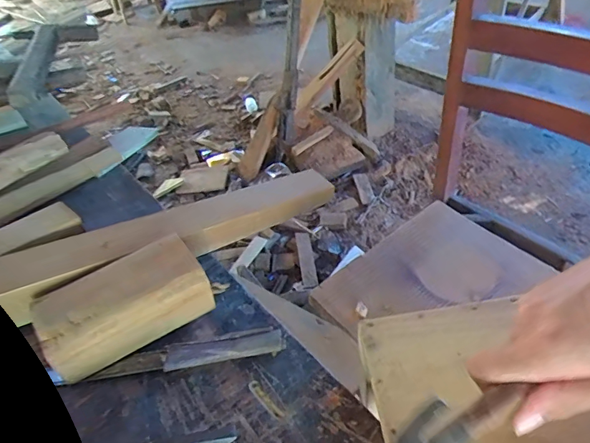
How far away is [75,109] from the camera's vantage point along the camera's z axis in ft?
7.688

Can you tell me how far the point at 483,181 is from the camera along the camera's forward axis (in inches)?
64.74

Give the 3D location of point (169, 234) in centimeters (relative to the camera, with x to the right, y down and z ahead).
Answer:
(-12.7, 1.3, 44.4)

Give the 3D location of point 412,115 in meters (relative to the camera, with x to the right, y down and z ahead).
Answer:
(0.547, -0.492, 2.040)

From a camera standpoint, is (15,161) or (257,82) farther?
(257,82)

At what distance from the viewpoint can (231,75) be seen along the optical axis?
269.9 centimetres

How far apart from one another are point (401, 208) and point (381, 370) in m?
1.281

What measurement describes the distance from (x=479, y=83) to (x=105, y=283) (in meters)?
0.637

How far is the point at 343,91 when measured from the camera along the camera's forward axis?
5.927ft

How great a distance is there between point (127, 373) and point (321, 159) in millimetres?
1395

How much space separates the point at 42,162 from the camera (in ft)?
1.849

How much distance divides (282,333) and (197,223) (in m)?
0.153

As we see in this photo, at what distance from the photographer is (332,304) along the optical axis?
760mm

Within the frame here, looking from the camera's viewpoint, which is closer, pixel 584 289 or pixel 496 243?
pixel 584 289

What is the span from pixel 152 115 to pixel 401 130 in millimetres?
1219

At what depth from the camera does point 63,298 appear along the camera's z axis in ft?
1.242

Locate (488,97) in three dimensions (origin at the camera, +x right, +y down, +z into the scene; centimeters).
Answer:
(32.1, -20.5, 72.7)

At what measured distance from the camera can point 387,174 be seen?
5.613 feet

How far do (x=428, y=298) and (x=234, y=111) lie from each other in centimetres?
167.4

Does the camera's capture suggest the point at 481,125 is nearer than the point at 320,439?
No

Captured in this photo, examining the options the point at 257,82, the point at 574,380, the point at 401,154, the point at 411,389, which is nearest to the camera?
the point at 574,380

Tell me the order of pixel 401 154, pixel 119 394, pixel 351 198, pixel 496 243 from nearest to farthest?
1. pixel 119 394
2. pixel 496 243
3. pixel 351 198
4. pixel 401 154

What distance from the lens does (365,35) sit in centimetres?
158.6
